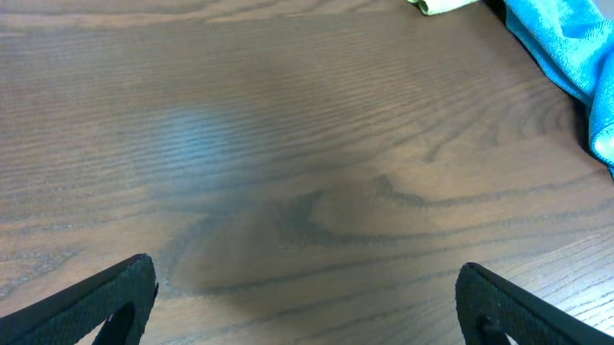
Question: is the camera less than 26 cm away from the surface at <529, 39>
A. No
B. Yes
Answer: A

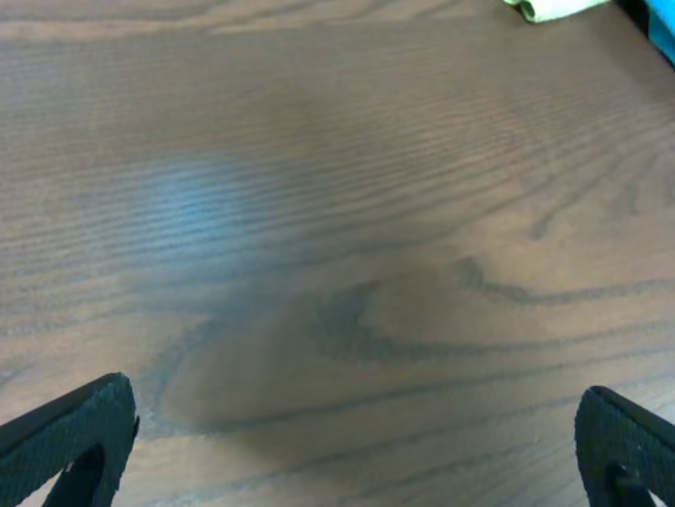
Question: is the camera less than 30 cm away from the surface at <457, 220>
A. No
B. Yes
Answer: B

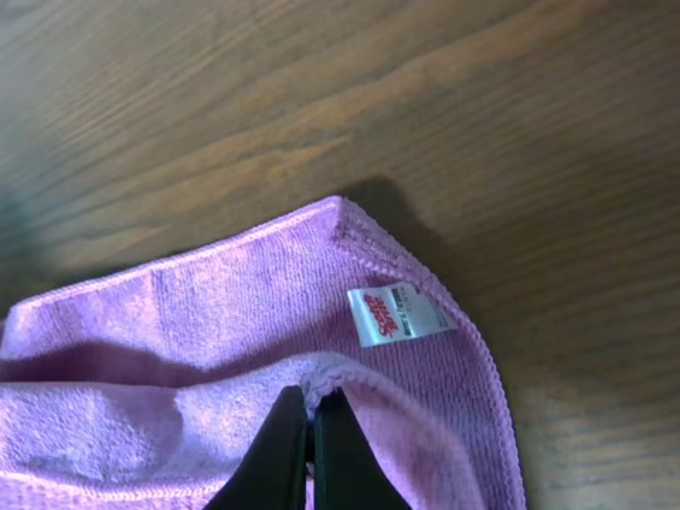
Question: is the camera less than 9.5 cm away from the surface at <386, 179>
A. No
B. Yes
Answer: A

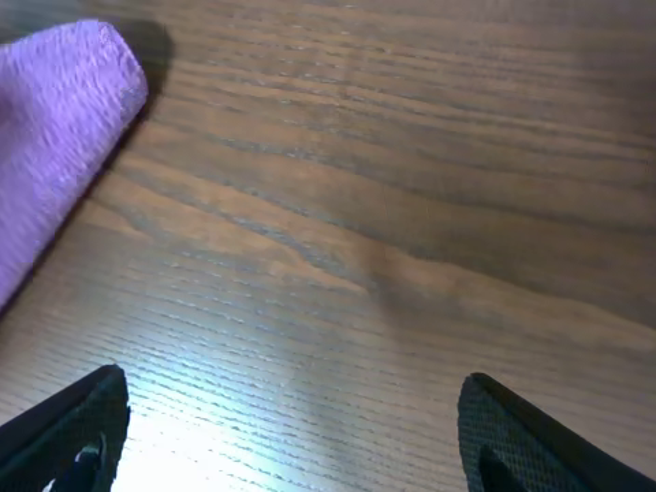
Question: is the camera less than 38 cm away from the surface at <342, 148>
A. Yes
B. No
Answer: A

